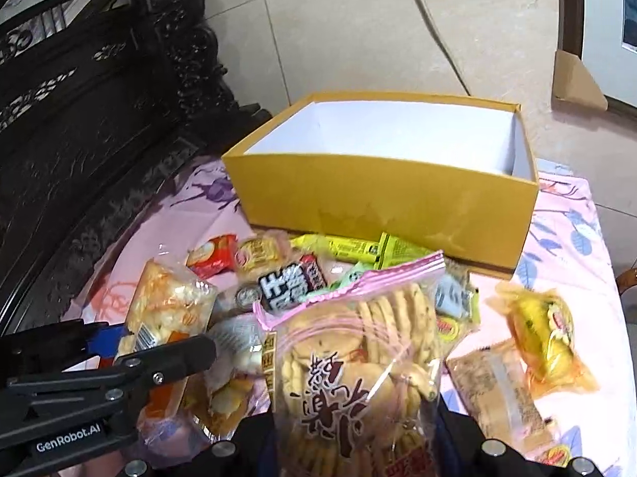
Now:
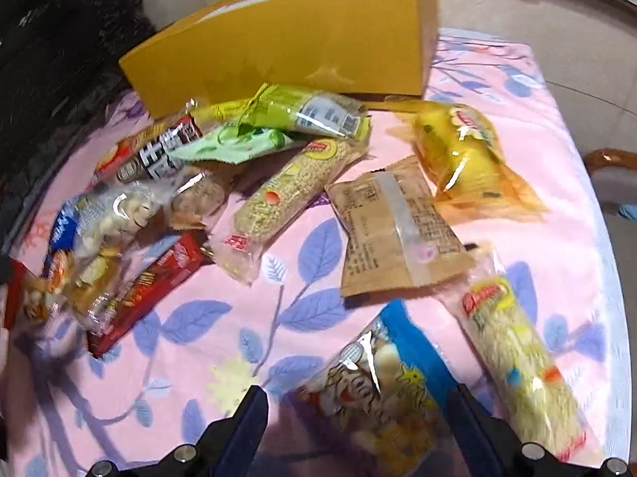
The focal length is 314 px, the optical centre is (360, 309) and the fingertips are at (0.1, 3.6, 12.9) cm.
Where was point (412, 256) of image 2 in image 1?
[515, 434]
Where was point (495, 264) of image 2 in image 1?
[561, 431]
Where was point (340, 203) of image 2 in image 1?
[465, 384]
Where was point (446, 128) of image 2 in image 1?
[542, 323]
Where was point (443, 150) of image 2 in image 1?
[538, 344]
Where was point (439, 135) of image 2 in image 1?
[536, 331]
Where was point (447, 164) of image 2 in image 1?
[540, 358]
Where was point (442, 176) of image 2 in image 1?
[532, 359]
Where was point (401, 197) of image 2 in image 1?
[510, 387]
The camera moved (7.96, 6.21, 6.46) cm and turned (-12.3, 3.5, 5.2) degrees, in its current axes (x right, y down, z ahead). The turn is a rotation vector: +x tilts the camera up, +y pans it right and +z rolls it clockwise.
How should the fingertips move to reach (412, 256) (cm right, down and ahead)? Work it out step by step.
In image 1: (515, 434)
Lens distortion: too large to triangulate
Depth: about 14.8 cm
Right of the camera = (x - centre x) * depth / focal length = (412 - 360) * 14.8 / 314 = 2.5 cm
Down from the camera = (y - centre y) * depth / focal length = (256 - 309) * 14.8 / 314 = -2.5 cm
From the fingertips = (right, down, depth) - fingertips = (2.5, -2.5, 14.8) - (0.1, 3.6, 12.9) = (2.4, -6.1, 1.9) cm
Between the fingers? no
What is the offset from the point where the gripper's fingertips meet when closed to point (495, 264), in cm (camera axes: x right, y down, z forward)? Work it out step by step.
In image 1: (561, 431)
Lens distortion: too large to triangulate
Depth: about 15.5 cm
Right of the camera: about 7.2 cm
Down from the camera: about -2.4 cm
From the fingertips = (right, down, depth) - fingertips = (7.2, -2.4, 15.5) - (0.1, 3.6, 12.9) = (7.1, -6.0, 2.6) cm
Between the fingers? no
